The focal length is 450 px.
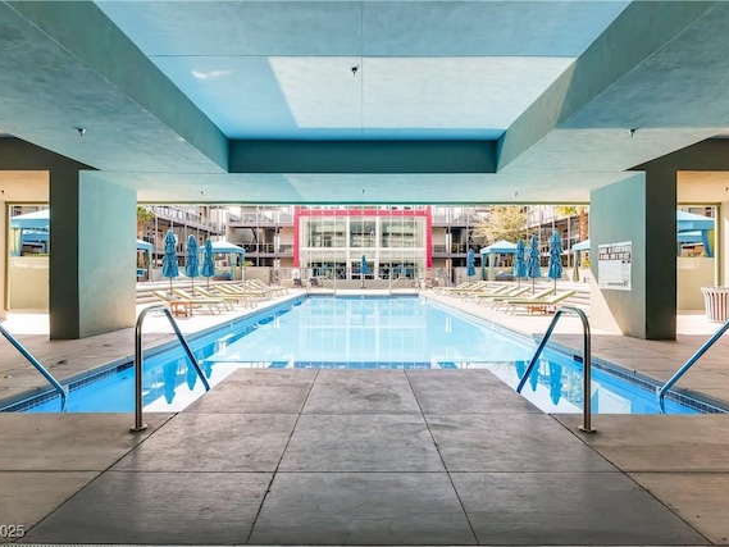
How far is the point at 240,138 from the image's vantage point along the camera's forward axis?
8357 millimetres

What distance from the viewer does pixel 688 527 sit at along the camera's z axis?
7.21 feet

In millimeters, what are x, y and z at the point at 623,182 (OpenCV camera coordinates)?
(5083, -1787, 8866)

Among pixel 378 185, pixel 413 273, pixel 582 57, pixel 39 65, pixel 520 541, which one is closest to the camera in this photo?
pixel 520 541

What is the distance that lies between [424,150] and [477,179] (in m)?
1.37

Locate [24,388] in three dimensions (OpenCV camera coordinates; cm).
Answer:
(-353, 120, 466)

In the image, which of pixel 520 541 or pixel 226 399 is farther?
pixel 226 399

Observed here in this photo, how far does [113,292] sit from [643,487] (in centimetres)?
957

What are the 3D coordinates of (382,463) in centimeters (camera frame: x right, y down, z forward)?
(12, 124, 294)

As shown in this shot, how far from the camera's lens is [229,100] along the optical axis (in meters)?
6.50

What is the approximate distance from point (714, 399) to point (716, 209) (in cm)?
1085

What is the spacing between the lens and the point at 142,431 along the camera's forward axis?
11.5ft

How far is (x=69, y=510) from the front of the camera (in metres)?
2.33

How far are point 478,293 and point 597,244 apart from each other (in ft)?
25.2

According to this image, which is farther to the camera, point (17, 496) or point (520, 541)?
point (17, 496)

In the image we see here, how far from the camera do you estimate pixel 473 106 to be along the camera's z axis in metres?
6.73

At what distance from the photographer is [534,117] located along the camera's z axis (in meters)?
6.41

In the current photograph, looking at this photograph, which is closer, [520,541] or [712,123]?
[520,541]

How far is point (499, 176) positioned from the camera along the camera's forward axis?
28.4 ft

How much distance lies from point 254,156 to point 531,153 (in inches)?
192

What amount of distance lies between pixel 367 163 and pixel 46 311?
10655 millimetres

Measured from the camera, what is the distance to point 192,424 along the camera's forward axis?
371cm

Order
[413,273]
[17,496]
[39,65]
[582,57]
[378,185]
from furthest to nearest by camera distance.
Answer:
[413,273]
[378,185]
[582,57]
[39,65]
[17,496]
